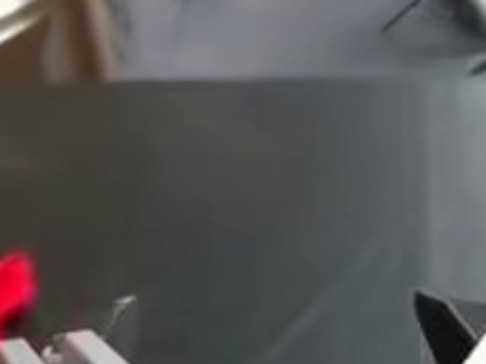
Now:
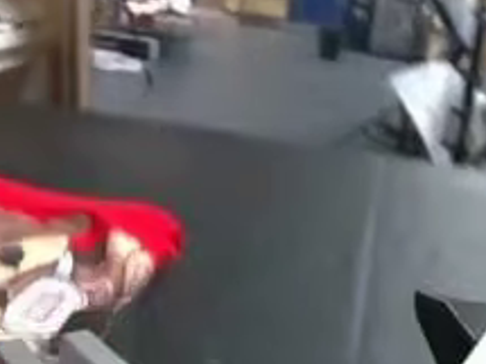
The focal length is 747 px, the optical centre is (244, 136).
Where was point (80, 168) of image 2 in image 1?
[99, 154]
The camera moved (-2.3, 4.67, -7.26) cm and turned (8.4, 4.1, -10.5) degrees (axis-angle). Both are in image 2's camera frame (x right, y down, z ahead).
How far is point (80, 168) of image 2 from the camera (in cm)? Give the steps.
In image 1: (99, 154)
Lens distortion: small
Corrected for the turn = (99, 154) rotated by (-8.4, -4.1, 10.5) degrees = (30, 233)
Shift in y = 233 - 168 = 65 px
Pixels from centre = 233 - 136 = 97 px
Depth = (focal length × move down - pixels from centre × move ahead) / shift = (747 × 4.67 - 97 × (-7.26)) / 65 = (3488.49 - (-704.22)) / 65 = 4192.71 / 65 = 64.5 cm
